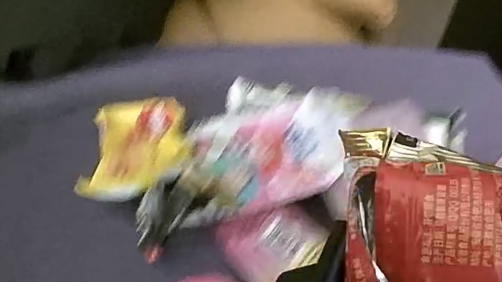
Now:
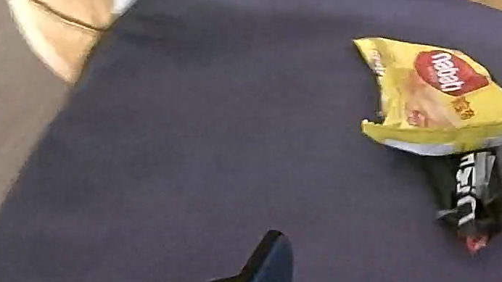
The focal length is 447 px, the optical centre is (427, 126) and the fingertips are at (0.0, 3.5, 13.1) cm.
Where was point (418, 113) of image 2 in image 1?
[120, 167]
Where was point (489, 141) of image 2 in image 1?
[159, 178]
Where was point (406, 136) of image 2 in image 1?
[104, 189]
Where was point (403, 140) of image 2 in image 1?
[102, 192]
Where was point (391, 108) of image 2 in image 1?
[101, 168]
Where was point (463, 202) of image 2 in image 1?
[139, 230]
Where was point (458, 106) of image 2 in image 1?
[154, 153]
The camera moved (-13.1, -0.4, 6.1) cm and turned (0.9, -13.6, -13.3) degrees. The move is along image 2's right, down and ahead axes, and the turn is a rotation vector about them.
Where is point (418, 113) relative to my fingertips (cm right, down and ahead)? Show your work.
Same point in image 1: (120, 167)
Lens distortion: too large to triangulate
Depth ≈ 20.5 cm
Right of the camera = (x - centre x) · depth / focal length = (418 - 427) · 20.5 / 447 = -0.4 cm
Down from the camera = (y - centre y) · depth / focal length = (113 - 126) · 20.5 / 447 = -0.6 cm
From the fingertips = (right, down, depth) - fingertips = (-0.4, -0.6, 20.5) - (0.0, 3.5, 13.1) = (-0.4, -4.1, 7.4) cm
Between the fingers? no
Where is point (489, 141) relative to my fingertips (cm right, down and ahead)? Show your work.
Same point in image 1: (159, 178)
Lens distortion: too large to triangulate
Depth ≈ 19.8 cm
Right of the camera = (x - centre x) · depth / focal length = (489 - 427) · 19.8 / 447 = 2.7 cm
Down from the camera = (y - centre y) · depth / focal length = (141 - 126) · 19.8 / 447 = 0.7 cm
From the fingertips = (right, down, depth) - fingertips = (2.7, 0.7, 19.8) - (0.0, 3.5, 13.1) = (2.7, -2.8, 6.7) cm
Between the fingers? no
